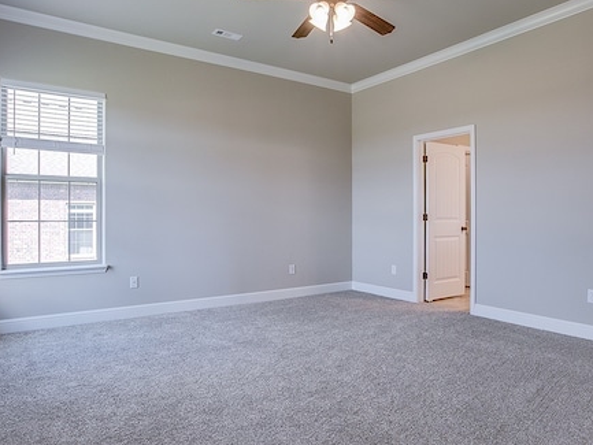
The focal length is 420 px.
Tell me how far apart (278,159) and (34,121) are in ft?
8.69

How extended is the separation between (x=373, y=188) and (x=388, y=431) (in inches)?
161

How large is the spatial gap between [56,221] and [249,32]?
269 cm

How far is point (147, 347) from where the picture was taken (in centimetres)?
351

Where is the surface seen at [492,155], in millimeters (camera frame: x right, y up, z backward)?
(2073, 709, -4296)

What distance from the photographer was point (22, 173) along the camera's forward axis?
4029 mm

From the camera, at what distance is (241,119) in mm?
5175

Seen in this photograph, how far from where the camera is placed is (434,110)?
4899 mm

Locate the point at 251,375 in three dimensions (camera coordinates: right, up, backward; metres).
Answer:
(-0.30, -1.04, -2.84)

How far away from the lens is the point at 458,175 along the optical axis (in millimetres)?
5546

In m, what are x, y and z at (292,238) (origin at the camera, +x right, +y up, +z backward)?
(-0.04, -0.22, -5.57)

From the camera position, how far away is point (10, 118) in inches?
157

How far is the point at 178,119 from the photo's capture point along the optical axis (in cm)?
475

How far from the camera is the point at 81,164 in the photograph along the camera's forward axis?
4.29 m

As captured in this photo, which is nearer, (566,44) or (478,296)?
(566,44)

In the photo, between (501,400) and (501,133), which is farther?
(501,133)

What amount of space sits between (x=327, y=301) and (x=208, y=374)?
2.53 metres

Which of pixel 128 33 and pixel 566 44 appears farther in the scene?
pixel 128 33

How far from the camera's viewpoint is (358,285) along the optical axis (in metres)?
6.01

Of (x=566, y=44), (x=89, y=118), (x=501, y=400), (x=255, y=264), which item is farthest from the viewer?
(x=255, y=264)

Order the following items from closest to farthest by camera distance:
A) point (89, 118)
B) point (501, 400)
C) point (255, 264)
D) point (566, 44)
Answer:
point (501, 400) < point (566, 44) < point (89, 118) < point (255, 264)

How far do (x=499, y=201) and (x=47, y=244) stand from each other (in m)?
4.54

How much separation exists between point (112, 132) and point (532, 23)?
4.28 metres
